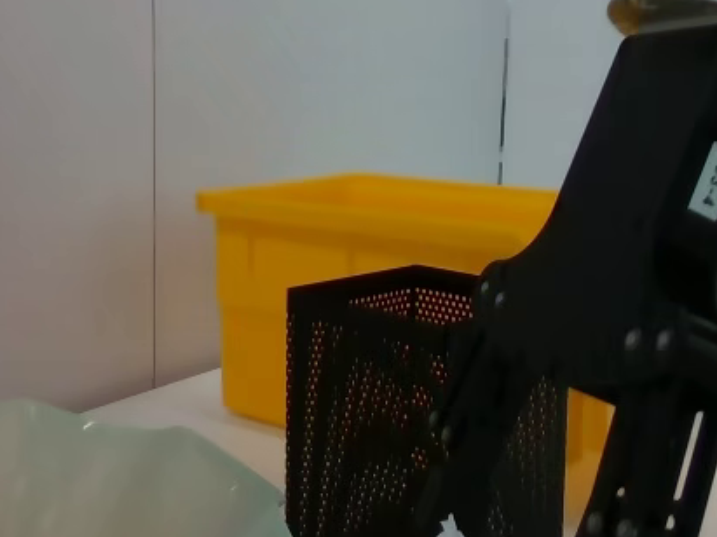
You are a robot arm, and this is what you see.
The spot at pixel (203, 415) has a depth from the camera of 21.9 in.
In camera coordinates, the spot at pixel (60, 353) has a depth of 22.0 in.
The spot at pixel (39, 33) lies at roughly 20.4 in from the camera.
Along the camera's viewing axis, the spot at pixel (252, 398) is 21.4 in out.
The spot at pixel (16, 457) sits 15.0 in from the camera.
